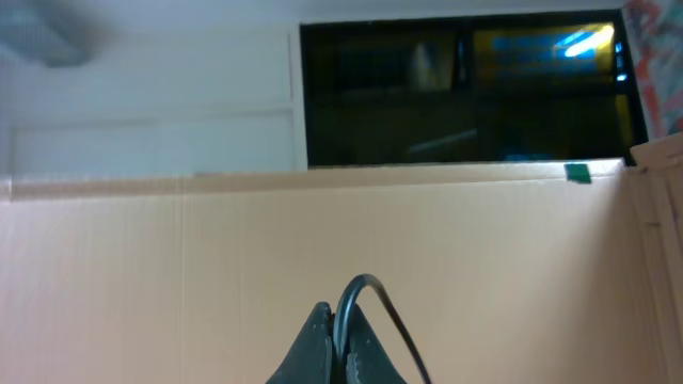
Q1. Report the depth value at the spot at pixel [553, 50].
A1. approximately 2059 mm

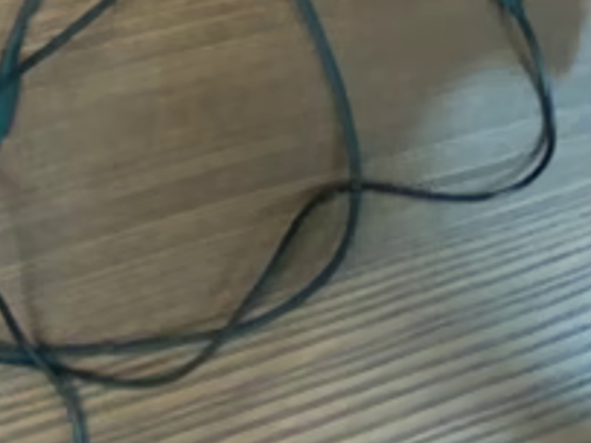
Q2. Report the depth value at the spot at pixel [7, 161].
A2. approximately 364 mm

